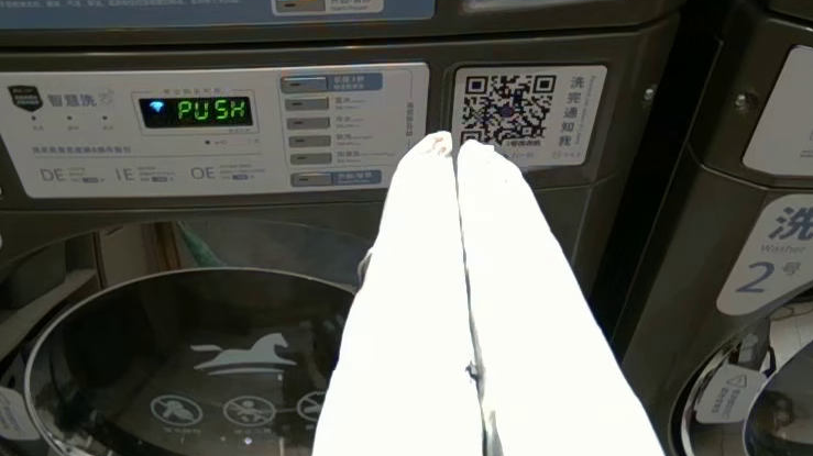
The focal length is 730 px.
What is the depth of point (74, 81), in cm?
45.2
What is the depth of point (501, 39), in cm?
45.8
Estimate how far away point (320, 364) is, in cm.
71.6
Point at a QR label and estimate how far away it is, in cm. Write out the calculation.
Pixel: (525, 113)
Edges: (451, 119), (595, 117)
Apparent size = √((595 - 451)² + (119 - 117)²) = 144 px
Real size ≈ 10.2 cm
Distance = focal length · real size / apparent size = 730 · 10.2 / 144 = 51.7 cm
